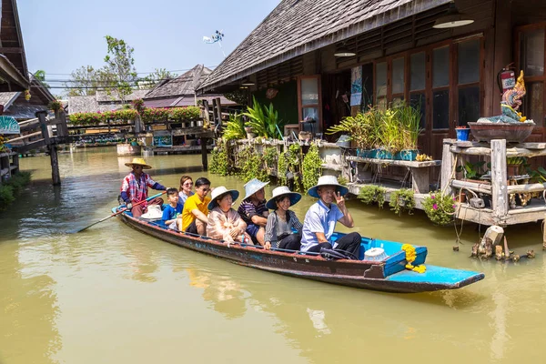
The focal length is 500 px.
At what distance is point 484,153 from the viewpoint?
22.6 ft

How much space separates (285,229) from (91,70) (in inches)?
2586

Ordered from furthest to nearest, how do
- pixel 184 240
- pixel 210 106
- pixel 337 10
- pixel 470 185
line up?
1. pixel 210 106
2. pixel 337 10
3. pixel 184 240
4. pixel 470 185

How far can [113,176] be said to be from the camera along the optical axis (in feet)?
70.7

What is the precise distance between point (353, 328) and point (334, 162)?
6.12m

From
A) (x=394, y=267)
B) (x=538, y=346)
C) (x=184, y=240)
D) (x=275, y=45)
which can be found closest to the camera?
(x=538, y=346)

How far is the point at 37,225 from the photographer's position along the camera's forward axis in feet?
37.9

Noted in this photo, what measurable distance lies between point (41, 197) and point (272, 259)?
37.9 ft

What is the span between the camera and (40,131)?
18.5 m

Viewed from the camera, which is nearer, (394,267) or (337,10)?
(394,267)

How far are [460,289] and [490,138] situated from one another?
220cm

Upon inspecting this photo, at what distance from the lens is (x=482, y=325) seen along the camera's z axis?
196 inches

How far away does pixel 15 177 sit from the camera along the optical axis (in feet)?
56.3

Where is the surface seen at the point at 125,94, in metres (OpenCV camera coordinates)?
(-14.60, -8.67, 49.78)

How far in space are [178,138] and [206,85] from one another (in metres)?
15.9

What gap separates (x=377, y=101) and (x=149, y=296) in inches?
277

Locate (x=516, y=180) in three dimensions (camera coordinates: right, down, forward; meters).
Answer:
(3.37, -0.02, 6.99)

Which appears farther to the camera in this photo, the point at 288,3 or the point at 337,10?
the point at 288,3

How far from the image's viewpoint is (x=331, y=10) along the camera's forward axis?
37.4 feet

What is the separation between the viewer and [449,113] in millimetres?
9164

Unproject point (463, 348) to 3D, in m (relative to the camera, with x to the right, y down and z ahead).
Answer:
(1.72, 1.50, 4.55)

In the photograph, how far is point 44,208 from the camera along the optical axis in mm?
13695

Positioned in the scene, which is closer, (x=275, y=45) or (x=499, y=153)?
(x=499, y=153)
